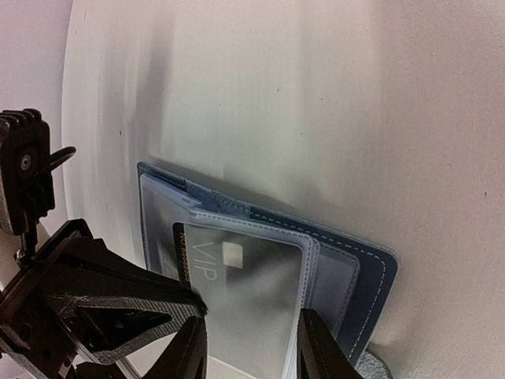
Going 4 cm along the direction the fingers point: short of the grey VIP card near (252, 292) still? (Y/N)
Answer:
N.
